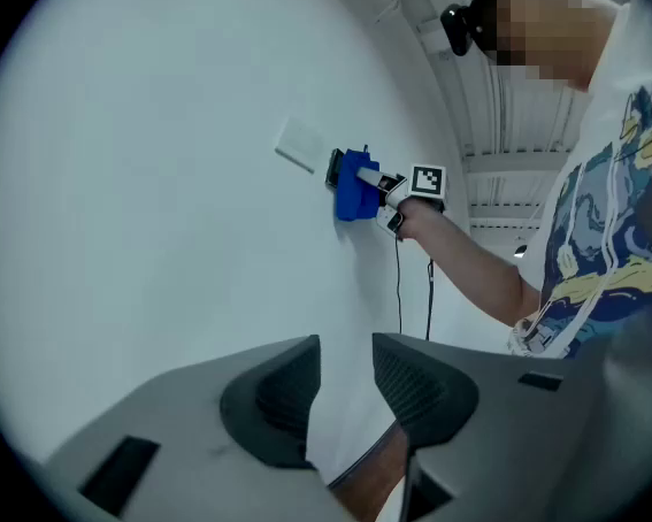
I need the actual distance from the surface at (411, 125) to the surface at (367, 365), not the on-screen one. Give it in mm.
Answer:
1016 mm
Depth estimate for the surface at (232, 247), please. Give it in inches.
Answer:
9.7 in
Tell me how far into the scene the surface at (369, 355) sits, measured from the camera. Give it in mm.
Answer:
514 mm
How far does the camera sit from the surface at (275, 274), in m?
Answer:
0.297 m
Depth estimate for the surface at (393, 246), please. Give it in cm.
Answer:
55.4 cm
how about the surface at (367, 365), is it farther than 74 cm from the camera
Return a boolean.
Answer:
False
